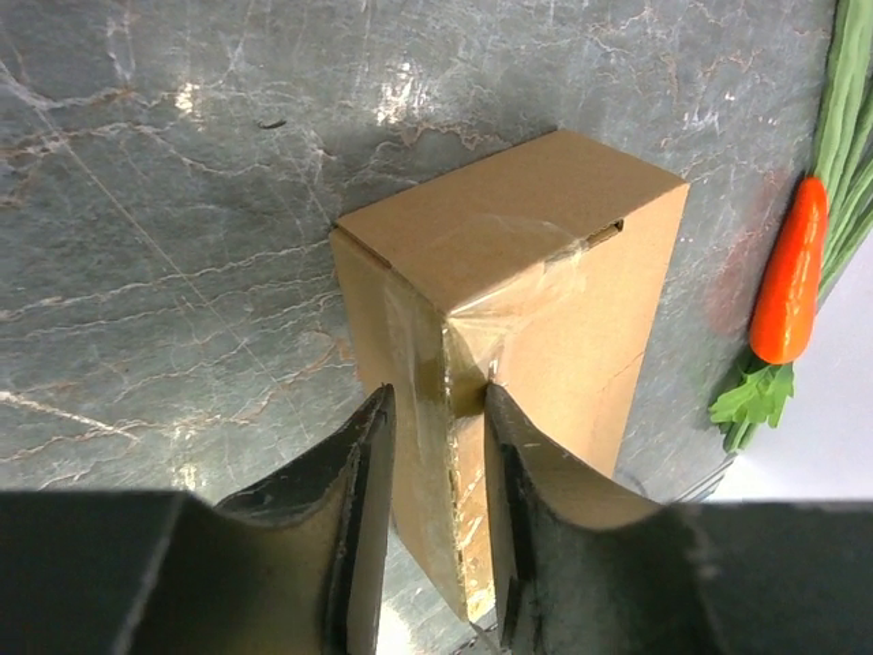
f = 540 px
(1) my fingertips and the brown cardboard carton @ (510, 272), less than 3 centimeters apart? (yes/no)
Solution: no
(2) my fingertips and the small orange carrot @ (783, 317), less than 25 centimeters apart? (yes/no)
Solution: no
